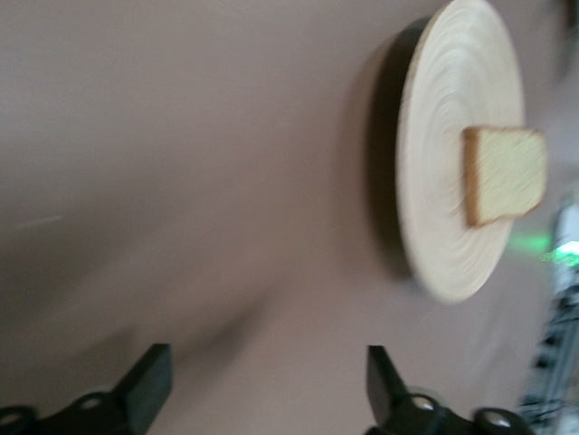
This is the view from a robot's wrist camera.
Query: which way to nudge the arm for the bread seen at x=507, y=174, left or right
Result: right
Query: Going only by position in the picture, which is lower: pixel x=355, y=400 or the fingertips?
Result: pixel x=355, y=400
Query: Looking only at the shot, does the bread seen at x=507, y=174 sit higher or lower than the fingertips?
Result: higher
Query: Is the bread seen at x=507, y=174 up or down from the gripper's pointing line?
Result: up
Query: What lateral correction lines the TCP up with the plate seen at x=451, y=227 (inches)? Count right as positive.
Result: 7.4
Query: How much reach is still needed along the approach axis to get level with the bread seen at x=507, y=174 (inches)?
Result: 10.6
